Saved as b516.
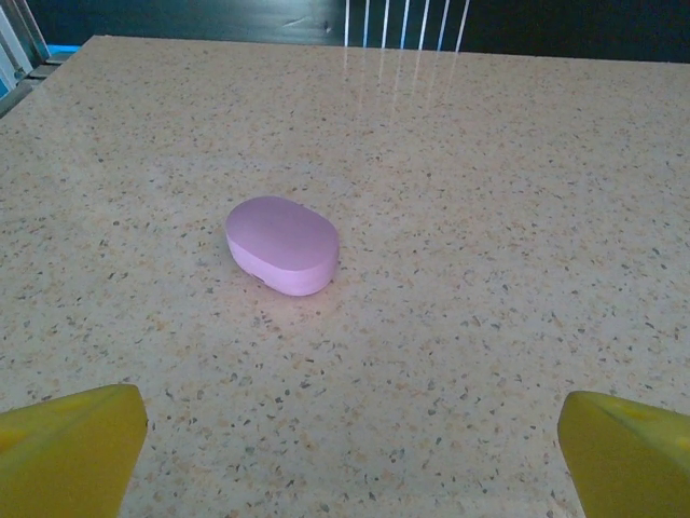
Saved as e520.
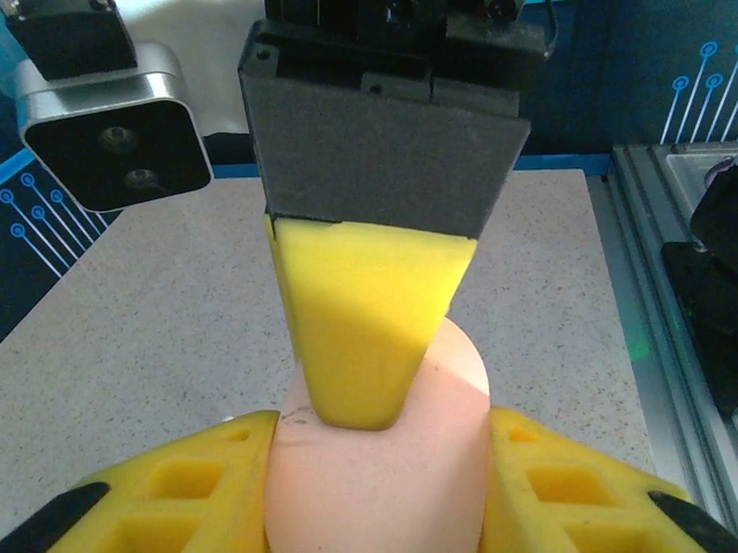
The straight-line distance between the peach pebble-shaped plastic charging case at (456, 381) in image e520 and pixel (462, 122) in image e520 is 1.9 in.
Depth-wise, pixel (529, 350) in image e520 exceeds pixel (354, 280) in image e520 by 13.6 in.
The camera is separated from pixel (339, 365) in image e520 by 3.1 in.
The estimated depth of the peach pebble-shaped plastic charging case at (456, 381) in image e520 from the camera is 3.4 in.
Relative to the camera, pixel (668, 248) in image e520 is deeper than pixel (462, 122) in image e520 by 15.4 in.
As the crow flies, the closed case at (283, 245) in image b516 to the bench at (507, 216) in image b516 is 5.5 in.
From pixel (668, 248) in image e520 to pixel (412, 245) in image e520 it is 20.0 in.
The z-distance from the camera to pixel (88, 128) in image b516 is 11.8 in.
